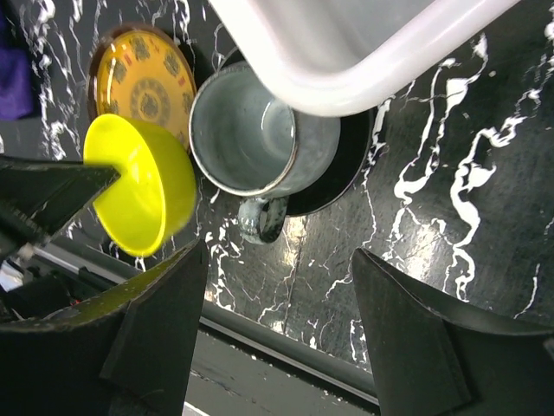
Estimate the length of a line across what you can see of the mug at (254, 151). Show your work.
Actual size: about 9.2 cm
Edges: (192, 106), (304, 187)
Size in the image = sqrt((304 - 192)^2 + (187 - 106)^2) = 138 px
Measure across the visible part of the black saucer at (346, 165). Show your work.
Actual size: about 9.6 cm
Edges: (305, 214), (373, 110)
Size in the image = sqrt((373 - 305)^2 + (214 - 110)^2) = 124 px
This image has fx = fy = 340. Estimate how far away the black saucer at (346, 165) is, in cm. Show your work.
Depth = focal length * actual size / size in the image = 340 * 9.6 / 124 = 26.3 cm
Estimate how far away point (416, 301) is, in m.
0.09
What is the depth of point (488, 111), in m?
0.23
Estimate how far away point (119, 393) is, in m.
0.07
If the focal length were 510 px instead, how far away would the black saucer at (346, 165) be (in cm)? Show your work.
Depth = focal length * actual size / size in the image = 510 * 9.6 / 124 = 39.5 cm
